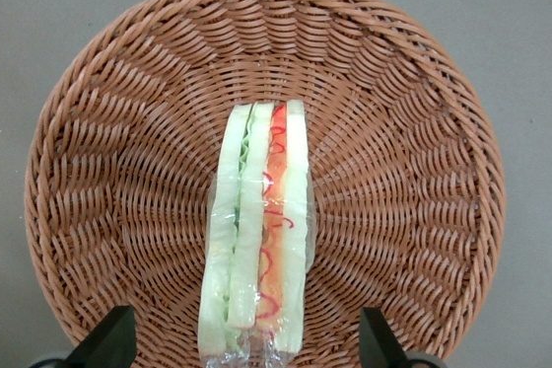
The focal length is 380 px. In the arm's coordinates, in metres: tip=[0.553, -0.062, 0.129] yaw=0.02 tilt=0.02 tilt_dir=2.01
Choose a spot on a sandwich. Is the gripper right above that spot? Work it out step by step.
Sandwich: pixel (256, 245)
Spot straight below the gripper: (250, 309)
Offset right in the picture ~ 0.001 m
Offset up in the picture ~ 0.023 m
Picture right, in the arm's axes = (cos(yaw), sin(yaw)) = (cos(0.02), sin(0.02)) = (1.000, 0.020)
Picture up, in the arm's axes = (-sin(yaw), cos(yaw)) = (-0.020, 1.000)
Move = offset right * picture right + offset up * picture up = 0.001 * (1.000, 0.020) + 0.023 * (-0.020, 1.000) = (0.001, 0.023) m
Target = tip + move = (0.553, -0.062) + (0.001, 0.023) = (0.554, -0.039) m
Distance to move = sqrt(0.001**2 + 0.023**2) = 0.023 m
Lined up (within 0.02 m)? 0.023 >= 0.02, so no
